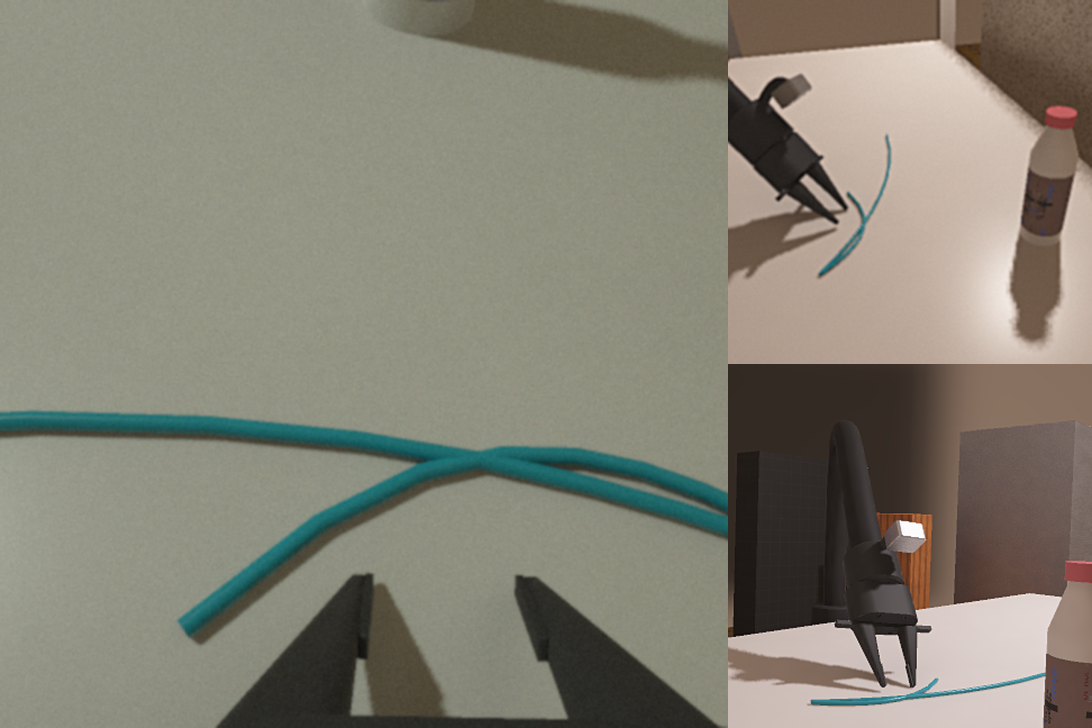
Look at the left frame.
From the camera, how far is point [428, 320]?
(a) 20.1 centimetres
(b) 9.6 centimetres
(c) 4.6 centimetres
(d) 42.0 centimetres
(a)

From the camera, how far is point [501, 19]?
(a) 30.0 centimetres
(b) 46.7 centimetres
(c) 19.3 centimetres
(a)

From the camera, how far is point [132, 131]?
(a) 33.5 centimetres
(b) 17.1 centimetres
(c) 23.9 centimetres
(c)

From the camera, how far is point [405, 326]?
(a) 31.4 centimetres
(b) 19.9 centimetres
(b)

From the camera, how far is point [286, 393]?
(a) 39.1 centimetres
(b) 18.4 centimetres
(b)

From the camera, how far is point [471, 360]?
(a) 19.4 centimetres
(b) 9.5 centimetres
(a)

